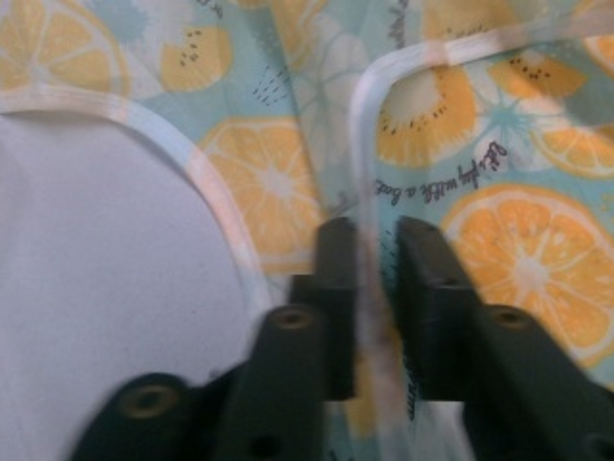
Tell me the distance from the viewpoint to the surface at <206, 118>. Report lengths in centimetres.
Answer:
14.0 cm
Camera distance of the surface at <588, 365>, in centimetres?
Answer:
9.8 cm
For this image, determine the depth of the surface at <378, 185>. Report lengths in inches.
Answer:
4.1 in
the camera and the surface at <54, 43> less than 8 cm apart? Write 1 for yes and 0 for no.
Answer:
0
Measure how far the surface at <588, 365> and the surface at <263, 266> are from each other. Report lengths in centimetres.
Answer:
8.4 cm
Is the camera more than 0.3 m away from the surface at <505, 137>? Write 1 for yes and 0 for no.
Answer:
0
